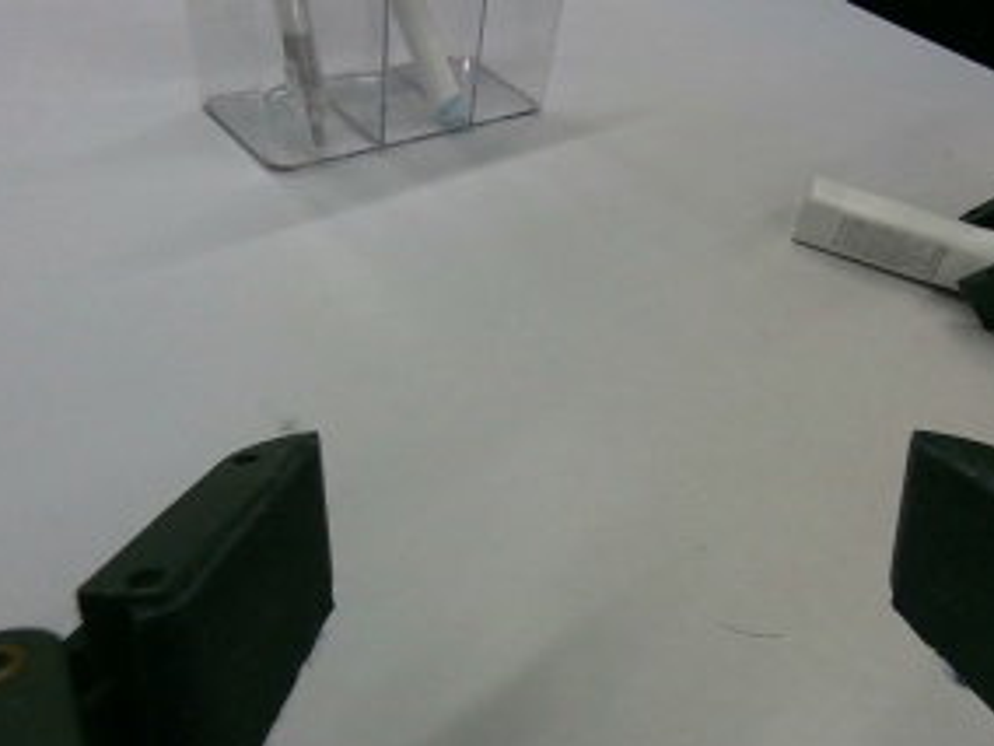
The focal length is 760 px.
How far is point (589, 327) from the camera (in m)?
0.233
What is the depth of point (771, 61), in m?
0.423
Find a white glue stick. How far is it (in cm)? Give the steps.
Position in the image: (925, 246)
Edges: (901, 275), (920, 211)
Apparent size = sqrt((920 - 901)^2 + (275 - 211)^2) = 67 px
Real size: about 2.3 cm
Distance from the camera = focal length * real size / apparent size = 760 * 2.3 / 67 = 26.1 cm
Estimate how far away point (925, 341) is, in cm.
26.1
